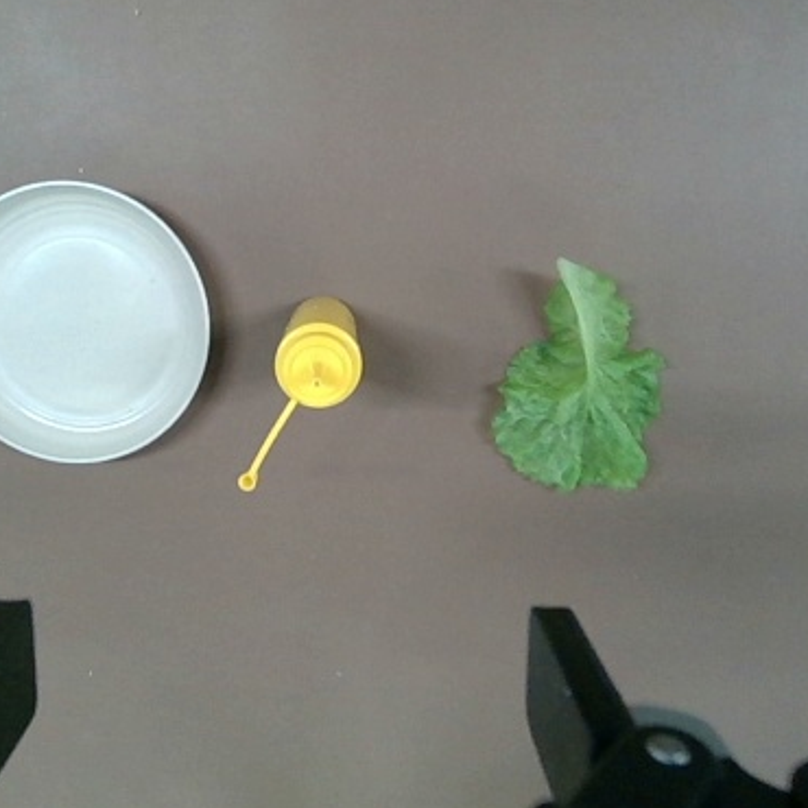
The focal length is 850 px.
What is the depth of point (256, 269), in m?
0.600
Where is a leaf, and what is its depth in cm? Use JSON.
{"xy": [579, 391], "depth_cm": 57.8}
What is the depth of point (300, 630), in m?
0.636
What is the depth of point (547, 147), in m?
0.579
